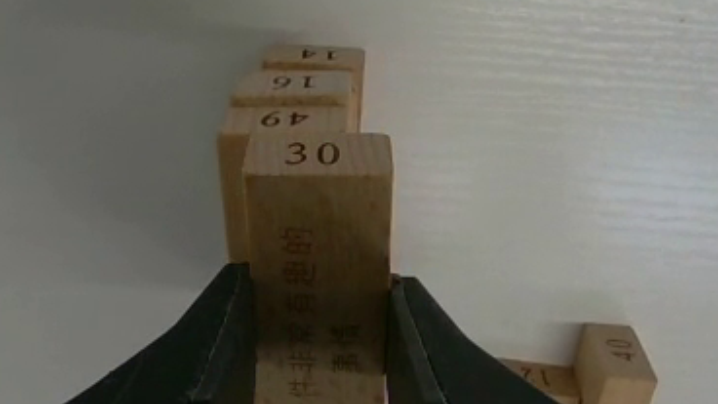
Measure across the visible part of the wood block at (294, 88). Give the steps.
Real size: about 2.4 cm
Endpoints: (237, 88), (350, 88)
Size in the image = 350 - 237 = 113 px
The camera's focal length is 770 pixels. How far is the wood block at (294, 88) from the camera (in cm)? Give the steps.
Distance from the camera = focal length * real size / size in the image = 770 * 2.4 / 113 = 16.4 cm
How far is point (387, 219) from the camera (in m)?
0.12
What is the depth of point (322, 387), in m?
0.14
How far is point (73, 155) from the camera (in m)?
0.21
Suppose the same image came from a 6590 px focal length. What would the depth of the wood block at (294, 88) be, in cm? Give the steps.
Distance from the camera = focal length * real size / size in the image = 6590 * 2.4 / 113 = 140.0 cm
